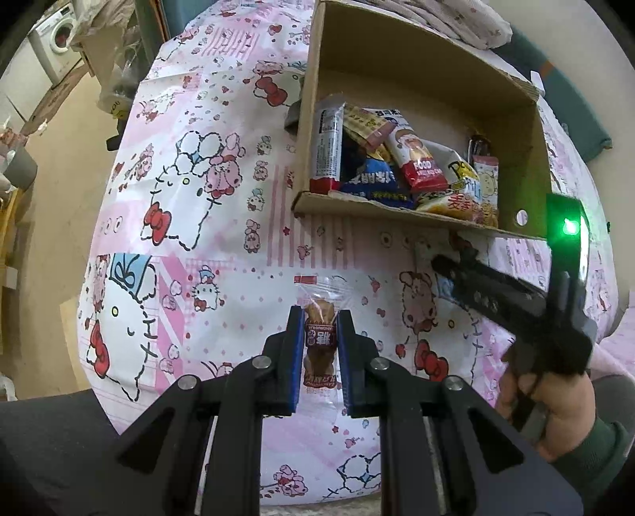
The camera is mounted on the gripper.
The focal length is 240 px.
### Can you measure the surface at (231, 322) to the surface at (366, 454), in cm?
17.2cm

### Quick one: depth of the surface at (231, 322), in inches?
7.3in

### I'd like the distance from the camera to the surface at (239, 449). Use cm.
4.1cm

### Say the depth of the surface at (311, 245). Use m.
0.220m

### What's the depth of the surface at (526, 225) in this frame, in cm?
22.2cm

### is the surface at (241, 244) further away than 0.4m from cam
no

